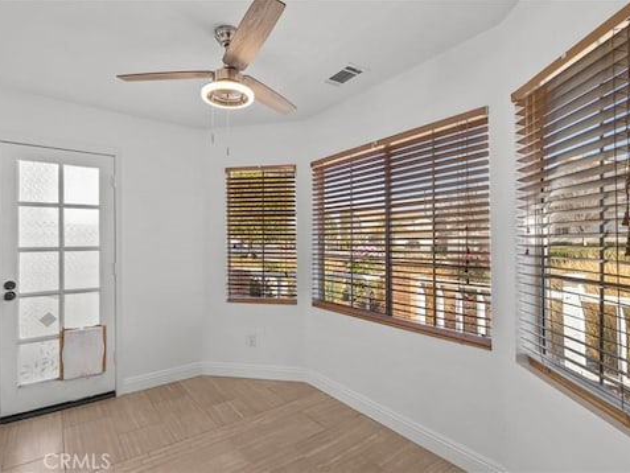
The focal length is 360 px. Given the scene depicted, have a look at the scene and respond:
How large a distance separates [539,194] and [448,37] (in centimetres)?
103

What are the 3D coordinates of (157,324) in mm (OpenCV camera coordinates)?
(-1468, 816, 3252)

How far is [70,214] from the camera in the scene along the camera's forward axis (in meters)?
2.77

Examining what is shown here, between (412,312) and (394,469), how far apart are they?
0.95 metres

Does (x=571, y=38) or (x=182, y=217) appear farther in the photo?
(x=182, y=217)

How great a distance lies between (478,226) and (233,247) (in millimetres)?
2188

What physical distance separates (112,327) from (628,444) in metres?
3.23

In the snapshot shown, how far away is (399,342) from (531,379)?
0.90m

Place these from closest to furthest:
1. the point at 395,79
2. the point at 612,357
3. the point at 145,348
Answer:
the point at 612,357 → the point at 395,79 → the point at 145,348

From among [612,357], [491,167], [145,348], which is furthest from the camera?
[145,348]

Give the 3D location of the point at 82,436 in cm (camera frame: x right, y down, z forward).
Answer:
(-160, 138, 235)

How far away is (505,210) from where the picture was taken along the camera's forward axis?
6.59 ft

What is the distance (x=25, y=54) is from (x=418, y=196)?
2594 millimetres

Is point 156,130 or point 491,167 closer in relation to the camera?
point 491,167

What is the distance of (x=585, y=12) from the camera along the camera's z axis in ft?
4.85

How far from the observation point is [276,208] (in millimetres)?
3451

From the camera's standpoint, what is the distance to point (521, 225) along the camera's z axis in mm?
1930

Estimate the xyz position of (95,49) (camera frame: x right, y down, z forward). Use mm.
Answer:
(-1297, -1105, 2023)

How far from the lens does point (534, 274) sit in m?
1.88

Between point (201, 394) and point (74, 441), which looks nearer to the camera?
point (74, 441)

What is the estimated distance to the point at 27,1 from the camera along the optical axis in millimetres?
1588

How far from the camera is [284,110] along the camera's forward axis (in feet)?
7.26

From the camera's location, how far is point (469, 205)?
220cm
